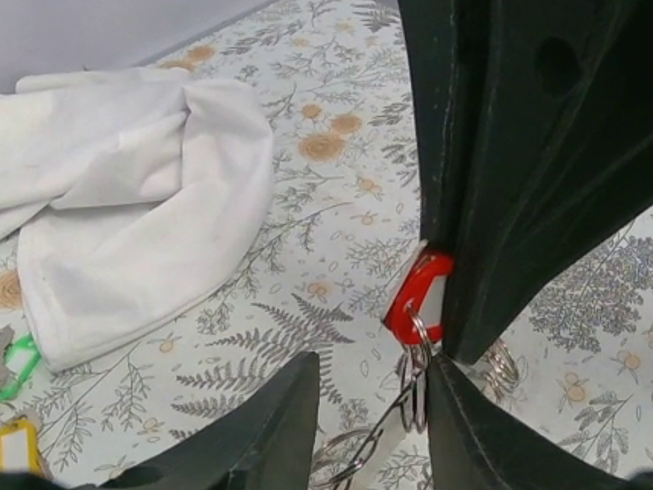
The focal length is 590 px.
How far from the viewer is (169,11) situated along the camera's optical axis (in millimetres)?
675

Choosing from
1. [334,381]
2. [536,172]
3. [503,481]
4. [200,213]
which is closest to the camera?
[503,481]

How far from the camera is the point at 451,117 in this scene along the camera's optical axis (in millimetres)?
114

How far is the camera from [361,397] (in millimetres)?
361

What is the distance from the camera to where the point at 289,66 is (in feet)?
2.081

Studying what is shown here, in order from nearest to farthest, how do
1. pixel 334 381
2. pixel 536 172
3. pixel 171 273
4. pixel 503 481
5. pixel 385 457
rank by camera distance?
pixel 503 481, pixel 536 172, pixel 385 457, pixel 334 381, pixel 171 273

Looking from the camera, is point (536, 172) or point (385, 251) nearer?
point (536, 172)

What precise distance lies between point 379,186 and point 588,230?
362 millimetres

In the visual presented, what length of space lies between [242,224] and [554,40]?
37.2cm

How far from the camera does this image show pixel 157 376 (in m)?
0.381

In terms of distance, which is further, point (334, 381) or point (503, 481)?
point (334, 381)

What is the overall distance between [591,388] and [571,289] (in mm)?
81

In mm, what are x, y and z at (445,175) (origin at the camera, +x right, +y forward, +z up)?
(24, 121, 14)

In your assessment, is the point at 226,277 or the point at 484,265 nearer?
the point at 484,265

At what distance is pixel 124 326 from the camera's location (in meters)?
0.400

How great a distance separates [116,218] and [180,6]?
314 millimetres

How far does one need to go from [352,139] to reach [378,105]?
0.057 metres

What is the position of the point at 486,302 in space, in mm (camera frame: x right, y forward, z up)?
(36, 130, -13)

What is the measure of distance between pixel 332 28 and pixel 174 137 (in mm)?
296

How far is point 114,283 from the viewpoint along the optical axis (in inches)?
16.49

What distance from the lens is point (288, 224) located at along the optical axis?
0.471 m

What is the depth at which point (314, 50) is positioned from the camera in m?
0.655

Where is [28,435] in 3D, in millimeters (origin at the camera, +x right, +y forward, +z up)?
(-174, 354, -112)
